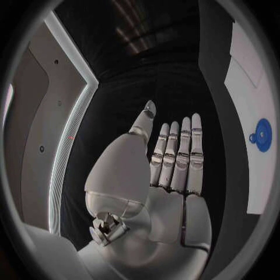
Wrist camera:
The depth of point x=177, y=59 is 797mm.
